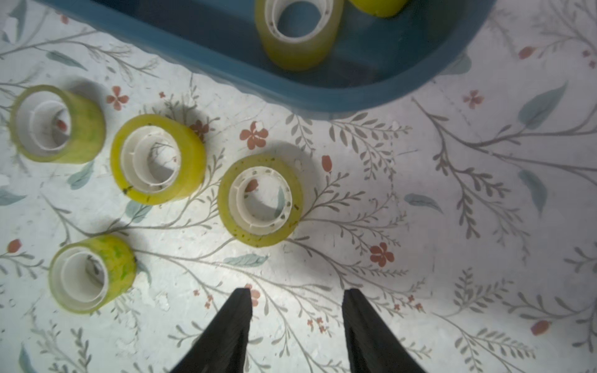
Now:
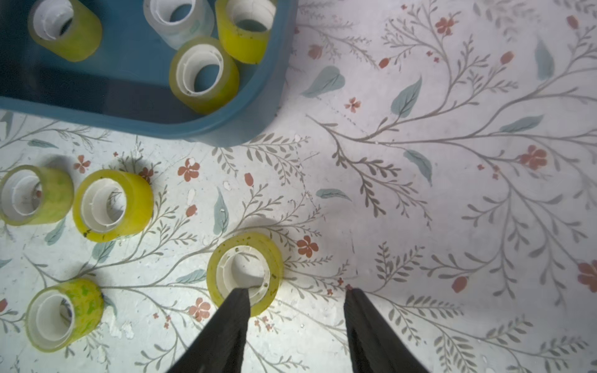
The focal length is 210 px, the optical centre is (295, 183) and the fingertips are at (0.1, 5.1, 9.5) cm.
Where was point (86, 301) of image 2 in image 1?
[120, 265]
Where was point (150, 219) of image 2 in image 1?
[200, 185]
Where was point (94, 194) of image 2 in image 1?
[138, 143]
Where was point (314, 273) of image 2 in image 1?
[383, 284]
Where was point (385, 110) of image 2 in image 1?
[510, 115]
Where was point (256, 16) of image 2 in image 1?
out of view
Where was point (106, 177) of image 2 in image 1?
[156, 125]
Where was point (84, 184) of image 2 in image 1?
[126, 128]
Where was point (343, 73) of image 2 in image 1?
[471, 54]
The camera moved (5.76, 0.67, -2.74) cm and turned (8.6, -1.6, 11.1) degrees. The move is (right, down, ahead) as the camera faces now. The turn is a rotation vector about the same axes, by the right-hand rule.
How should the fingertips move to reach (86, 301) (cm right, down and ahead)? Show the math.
Same point in image 1: (120, 265)
Lens distortion: small
With the camera's turn undone = (120, 265) rotated by (-8.6, 1.6, -11.1) degrees = (138, 336)
Disparity in x = 138 - 86 = 52 px
Pixels from centre = 138 - 295 = -157 px
Depth = (focal length * move right - pixels from centre * move ahead) / disparity = (210 * 5.76 - (-157) * (-2.74)) / 52 = (1209.6 - 430.18) / 52 = 779.42 / 52 = 15.0 cm
Right of the camera ~ -15.0 cm
Down from the camera ~ 7.9 cm
Offset = (right, down, depth) - fingertips = (-15.0, 7.9, 15.0) - (0.1, 5.1, 9.5) = (-15.1, 2.8, 5.5) cm
If I closed now, would that point be between the fingertips? no
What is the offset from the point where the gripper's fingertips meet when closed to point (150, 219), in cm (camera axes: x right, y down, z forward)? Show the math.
Same point in image 1: (200, 185)
Lens distortion: small
With the camera's turn undone = (200, 185) rotated by (-8.6, 1.6, -11.1) degrees = (210, 234)
Disparity in x = 210 - 150 = 60 px
Pixels from centre = 210 - 295 = -85 px
Depth = (focal length * move right - pixels from centre * move ahead) / disparity = (210 * 5.76 - (-85) * (-2.74)) / 60 = (1209.6 - 232.9) / 60 = 976.7 / 60 = 16.3 cm
Right of the camera ~ -11.3 cm
Down from the camera ~ 2.6 cm
Offset = (right, down, depth) - fingertips = (-11.3, 2.6, 16.3) - (0.1, 5.1, 9.5) = (-11.4, -2.5, 6.8) cm
If I closed now, would that point be between the fingertips? no
